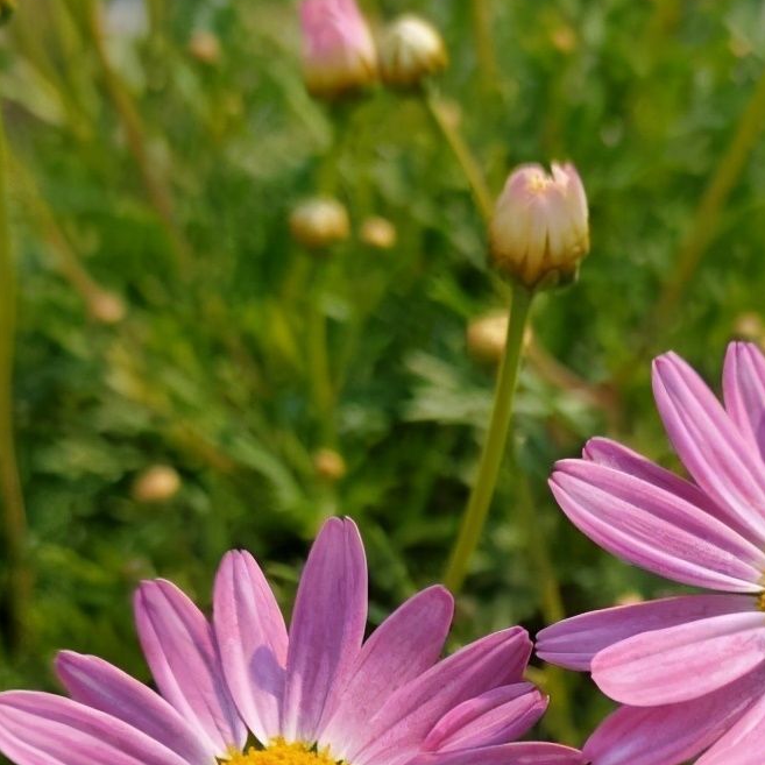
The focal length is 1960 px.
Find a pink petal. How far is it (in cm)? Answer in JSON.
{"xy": [325, 625], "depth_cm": 17.0}
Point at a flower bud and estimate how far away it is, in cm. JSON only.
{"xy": [540, 226], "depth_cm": 15.8}
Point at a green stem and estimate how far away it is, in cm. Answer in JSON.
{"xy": [5, 340], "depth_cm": 19.5}
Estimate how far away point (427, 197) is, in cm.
25.5
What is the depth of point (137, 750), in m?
0.167
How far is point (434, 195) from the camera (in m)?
0.258
